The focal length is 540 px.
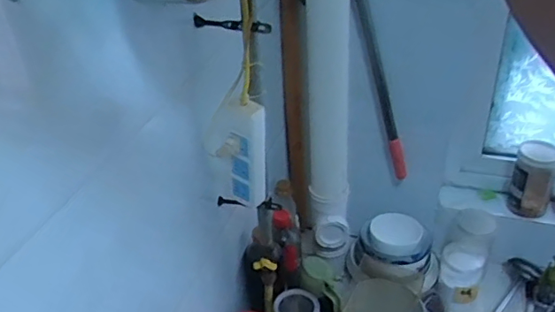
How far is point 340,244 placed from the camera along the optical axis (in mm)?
1133

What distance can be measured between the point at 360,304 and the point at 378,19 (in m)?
0.539

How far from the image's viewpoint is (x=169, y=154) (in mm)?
780

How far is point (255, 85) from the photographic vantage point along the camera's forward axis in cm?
76.0

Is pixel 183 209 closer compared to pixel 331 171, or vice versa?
pixel 183 209

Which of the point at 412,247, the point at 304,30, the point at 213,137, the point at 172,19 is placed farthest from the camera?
the point at 412,247

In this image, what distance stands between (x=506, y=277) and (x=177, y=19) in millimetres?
887

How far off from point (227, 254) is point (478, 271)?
20.20 inches

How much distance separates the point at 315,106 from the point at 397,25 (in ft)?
0.748

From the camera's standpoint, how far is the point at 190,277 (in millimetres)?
917

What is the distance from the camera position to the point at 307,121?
1.125 meters

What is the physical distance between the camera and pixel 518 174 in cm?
110.3

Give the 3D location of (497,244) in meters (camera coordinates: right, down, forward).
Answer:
(0.461, 0.186, 1.131)

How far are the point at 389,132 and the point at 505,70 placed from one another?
26.6 cm

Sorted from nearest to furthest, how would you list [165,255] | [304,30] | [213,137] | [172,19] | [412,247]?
[172,19]
[213,137]
[165,255]
[304,30]
[412,247]

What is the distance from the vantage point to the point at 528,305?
110.5cm

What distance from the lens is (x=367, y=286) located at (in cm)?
104.7

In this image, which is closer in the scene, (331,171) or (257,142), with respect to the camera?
(257,142)

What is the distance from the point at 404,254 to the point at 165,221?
0.498 meters

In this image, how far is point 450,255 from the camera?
110.7 cm

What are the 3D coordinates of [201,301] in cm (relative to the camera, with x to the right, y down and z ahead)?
(-13.2, 25.4, 94.4)

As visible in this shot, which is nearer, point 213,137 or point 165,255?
point 213,137

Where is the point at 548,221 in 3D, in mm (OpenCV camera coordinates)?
(574, 139, 1139)
